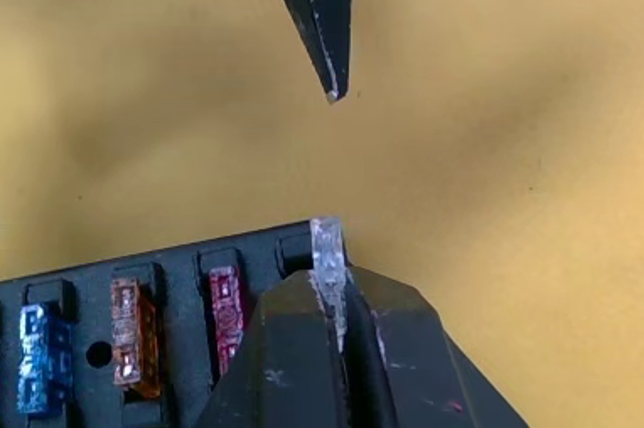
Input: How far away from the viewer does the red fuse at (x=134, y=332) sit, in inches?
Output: 4.5 in
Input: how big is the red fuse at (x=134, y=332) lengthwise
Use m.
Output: 0.020 m
